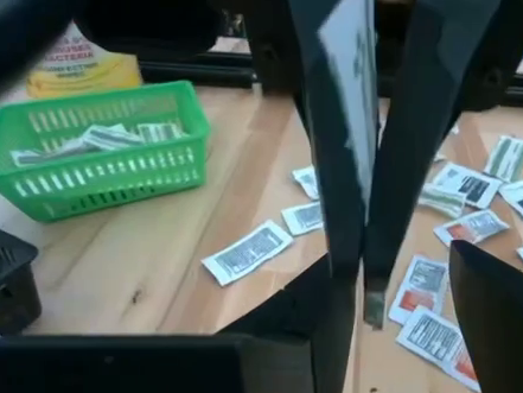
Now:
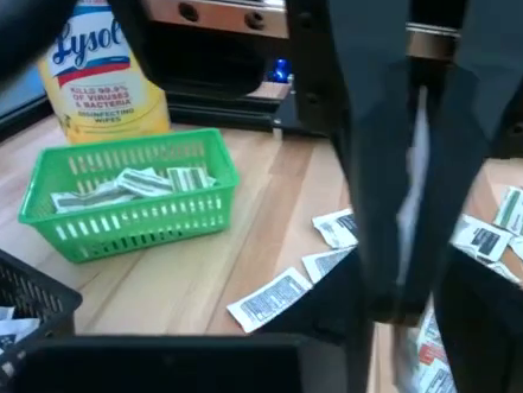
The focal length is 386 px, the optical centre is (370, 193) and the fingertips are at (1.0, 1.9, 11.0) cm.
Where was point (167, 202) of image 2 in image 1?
[134, 155]
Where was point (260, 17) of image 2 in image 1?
out of view
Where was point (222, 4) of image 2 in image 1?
out of view
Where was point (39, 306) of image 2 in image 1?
[0, 265]
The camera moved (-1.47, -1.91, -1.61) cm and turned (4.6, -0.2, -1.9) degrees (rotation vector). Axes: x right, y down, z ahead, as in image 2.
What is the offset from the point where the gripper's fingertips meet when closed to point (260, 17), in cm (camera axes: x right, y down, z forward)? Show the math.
Match in image 1: out of view, so can't triangulate
Depth ≈ 9.3 cm
Right of the camera = (x − centre x) × depth / focal length = (260 − 370) × 9.3 / 386 = -2.7 cm
Down from the camera = (y − centre y) × depth / focal length = (17 − 193) × 9.3 / 386 = -4.2 cm
Offset = (right, down, depth) − fingertips = (-2.7, -4.2, 9.3) − (1.0, 1.9, 11.0) = (-3.7, -6.1, -1.7) cm
Between the fingers? no
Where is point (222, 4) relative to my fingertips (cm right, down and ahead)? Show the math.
Match in image 1: out of view, so can't triangulate
Depth ≈ 9.3 cm
Right of the camera = (x − centre x) × depth / focal length = (222 − 370) × 9.3 / 386 = -3.6 cm
Down from the camera = (y − centre y) × depth / focal length = (4 − 193) × 9.3 / 386 = -4.6 cm
Offset = (right, down, depth) − fingertips = (-3.6, -4.6, 9.3) − (1.0, 1.9, 11.0) = (-4.6, -6.5, -1.7) cm
Between the fingers? no
